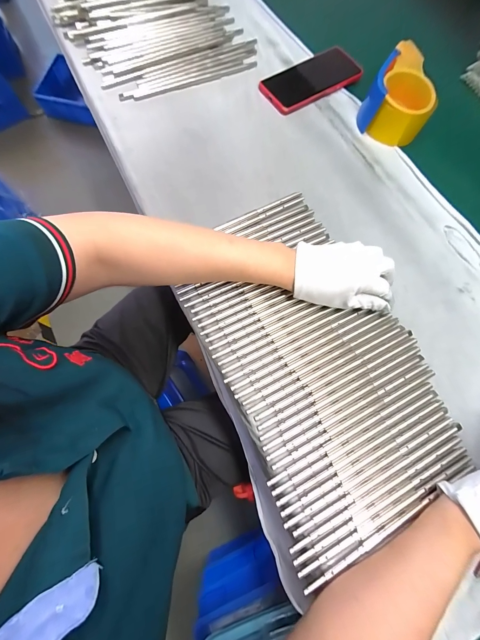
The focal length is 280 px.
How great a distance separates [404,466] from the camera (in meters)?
0.289

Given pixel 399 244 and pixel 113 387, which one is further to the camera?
pixel 399 244

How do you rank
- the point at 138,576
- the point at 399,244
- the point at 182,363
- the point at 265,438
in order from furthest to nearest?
1. the point at 182,363
2. the point at 399,244
3. the point at 265,438
4. the point at 138,576

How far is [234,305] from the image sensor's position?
339 mm

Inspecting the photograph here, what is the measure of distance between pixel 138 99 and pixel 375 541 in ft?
2.159

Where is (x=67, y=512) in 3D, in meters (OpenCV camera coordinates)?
(-0.098, 0.109, 0.157)

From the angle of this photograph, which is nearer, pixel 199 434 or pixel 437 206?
pixel 437 206

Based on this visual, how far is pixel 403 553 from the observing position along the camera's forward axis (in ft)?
0.822

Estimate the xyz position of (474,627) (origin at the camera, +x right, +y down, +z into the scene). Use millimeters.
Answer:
(209, 274, 246)

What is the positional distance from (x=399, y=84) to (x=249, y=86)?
0.223 meters

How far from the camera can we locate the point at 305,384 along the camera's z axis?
12.28 inches

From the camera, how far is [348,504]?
0.278 m

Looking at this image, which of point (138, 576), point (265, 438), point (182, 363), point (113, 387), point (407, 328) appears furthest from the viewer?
point (182, 363)

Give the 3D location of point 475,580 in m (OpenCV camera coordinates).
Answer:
(0.224, 0.248, 0.263)

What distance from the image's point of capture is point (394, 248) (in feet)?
1.215

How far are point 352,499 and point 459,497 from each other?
9.1 cm

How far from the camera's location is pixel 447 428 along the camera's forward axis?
0.990 feet

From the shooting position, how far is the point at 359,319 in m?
0.338

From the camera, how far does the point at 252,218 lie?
377 mm

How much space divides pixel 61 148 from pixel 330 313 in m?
1.586

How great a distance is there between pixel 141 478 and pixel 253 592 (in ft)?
1.981

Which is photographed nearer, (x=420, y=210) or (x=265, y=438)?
(x=265, y=438)

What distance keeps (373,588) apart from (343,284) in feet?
0.917
